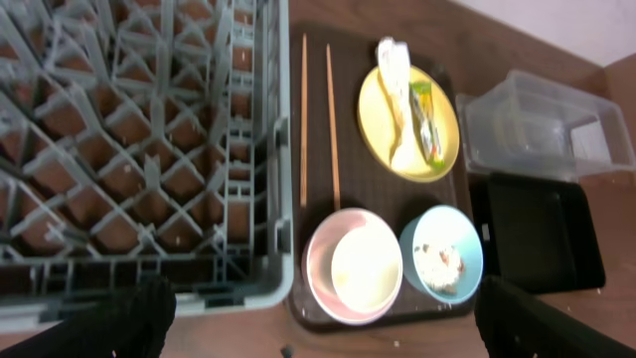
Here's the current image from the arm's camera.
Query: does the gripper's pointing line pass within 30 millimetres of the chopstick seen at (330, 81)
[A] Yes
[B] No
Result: [A]
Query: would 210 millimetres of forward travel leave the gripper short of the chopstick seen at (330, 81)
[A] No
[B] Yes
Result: [B]
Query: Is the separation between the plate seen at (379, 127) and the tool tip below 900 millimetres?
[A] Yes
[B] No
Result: [A]
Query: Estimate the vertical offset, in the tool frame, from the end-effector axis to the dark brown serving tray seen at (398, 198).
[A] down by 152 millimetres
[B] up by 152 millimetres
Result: [A]
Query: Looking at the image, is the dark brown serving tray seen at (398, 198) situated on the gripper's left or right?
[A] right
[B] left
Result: [A]
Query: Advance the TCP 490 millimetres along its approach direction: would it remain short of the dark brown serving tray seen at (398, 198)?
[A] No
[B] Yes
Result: [A]
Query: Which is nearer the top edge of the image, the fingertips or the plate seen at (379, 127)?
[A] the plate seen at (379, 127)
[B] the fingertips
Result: [A]
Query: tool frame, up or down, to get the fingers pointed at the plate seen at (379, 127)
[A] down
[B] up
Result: [A]
